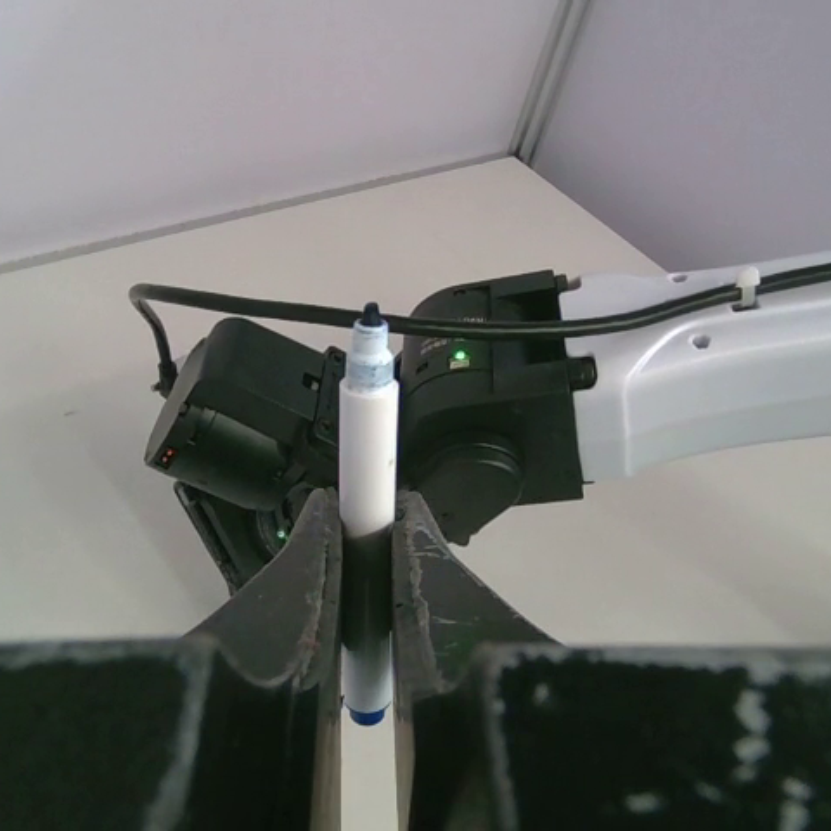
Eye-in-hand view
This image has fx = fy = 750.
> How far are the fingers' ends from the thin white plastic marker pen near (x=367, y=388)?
4.5 centimeters.
